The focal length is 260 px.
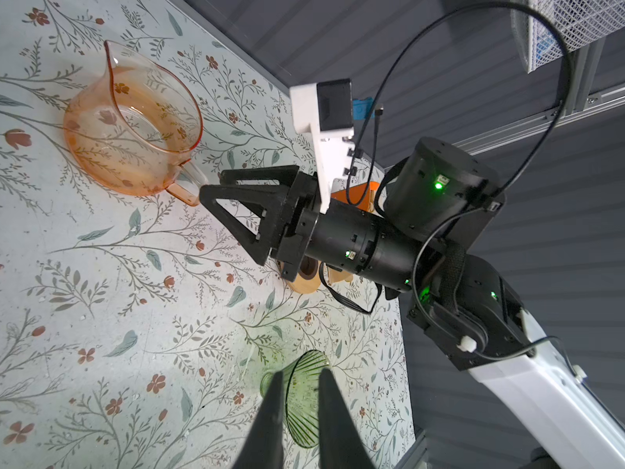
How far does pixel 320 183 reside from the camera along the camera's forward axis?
21.0 cm

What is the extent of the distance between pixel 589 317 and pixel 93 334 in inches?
34.04

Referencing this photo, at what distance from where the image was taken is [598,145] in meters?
0.607

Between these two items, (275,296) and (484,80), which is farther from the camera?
(484,80)

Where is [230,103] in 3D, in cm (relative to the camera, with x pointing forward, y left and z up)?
(39.2, 12.4, 18.5)

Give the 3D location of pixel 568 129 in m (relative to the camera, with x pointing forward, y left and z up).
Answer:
(0.642, -0.597, 0.229)

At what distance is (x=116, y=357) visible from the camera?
0.232 m

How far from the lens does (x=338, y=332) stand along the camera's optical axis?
510 mm

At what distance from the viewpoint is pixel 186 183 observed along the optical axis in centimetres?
31.5

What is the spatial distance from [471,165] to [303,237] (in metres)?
0.131

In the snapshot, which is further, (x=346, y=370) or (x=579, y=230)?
(x=579, y=230)

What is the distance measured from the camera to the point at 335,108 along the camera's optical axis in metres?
0.191

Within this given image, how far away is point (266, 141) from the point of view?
44.1 centimetres

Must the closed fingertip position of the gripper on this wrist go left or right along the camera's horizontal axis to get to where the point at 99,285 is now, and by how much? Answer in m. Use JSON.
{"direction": "left", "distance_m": 0.189}

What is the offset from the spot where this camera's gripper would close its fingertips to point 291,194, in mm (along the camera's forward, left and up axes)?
(113, 11, 81)

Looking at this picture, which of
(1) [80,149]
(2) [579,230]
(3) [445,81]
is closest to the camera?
(1) [80,149]

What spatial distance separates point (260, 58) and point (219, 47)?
10.9 centimetres

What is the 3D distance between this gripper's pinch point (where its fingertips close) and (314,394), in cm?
30.0

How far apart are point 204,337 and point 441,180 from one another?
0.284 meters

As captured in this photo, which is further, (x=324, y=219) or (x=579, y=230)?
(x=579, y=230)

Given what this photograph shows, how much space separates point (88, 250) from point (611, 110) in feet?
3.156

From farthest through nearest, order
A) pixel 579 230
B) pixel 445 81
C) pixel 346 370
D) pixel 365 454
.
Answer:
pixel 579 230 → pixel 445 81 → pixel 346 370 → pixel 365 454

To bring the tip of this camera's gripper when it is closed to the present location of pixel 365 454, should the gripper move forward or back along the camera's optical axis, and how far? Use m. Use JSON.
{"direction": "back", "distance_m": 0.033}

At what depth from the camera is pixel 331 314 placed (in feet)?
1.651

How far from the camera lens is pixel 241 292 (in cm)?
35.1

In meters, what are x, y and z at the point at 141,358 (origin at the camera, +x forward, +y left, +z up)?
(0.247, 0.166, -0.112)

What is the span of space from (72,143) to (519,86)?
0.773m
